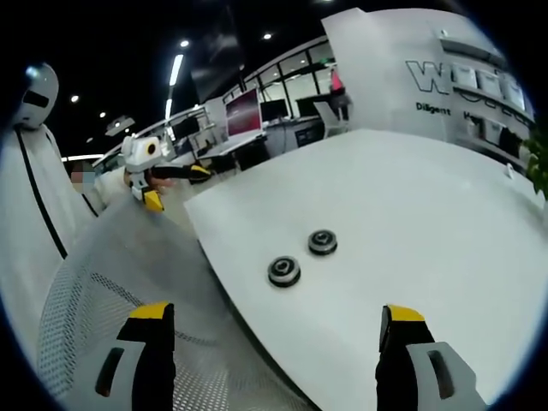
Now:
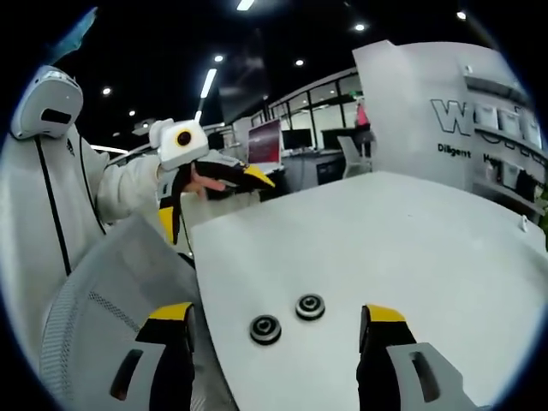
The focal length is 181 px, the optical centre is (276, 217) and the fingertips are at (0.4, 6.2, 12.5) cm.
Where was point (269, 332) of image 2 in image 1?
[289, 271]
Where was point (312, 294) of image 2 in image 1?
[323, 229]
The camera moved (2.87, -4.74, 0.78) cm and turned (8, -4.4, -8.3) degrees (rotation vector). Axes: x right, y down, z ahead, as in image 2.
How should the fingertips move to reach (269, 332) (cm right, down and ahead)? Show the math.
Match in image 1: (289, 271)
Lens distortion: too large to triangulate
Depth ≈ 20.1 cm
Right of the camera ≈ -0.8 cm
Down from the camera ≈ 14.8 cm
From the fingertips = (right, down, depth) - fingertips = (-0.8, 14.8, 20.1) - (0.4, 6.2, 12.5) = (-1.2, 8.6, 7.6) cm
If I closed now, would that point be between the fingertips? no
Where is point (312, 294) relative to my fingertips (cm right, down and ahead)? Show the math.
Match in image 1: (323, 229)
Lens distortion: too large to triangulate
Depth ≈ 25.0 cm
Right of the camera ≈ 5.3 cm
Down from the camera ≈ 11.4 cm
From the fingertips = (right, down, depth) - fingertips = (5.3, 11.4, 25.0) - (0.4, 6.2, 12.5) = (4.9, 5.2, 12.5) cm
If I closed now, would that point be between the fingertips? no
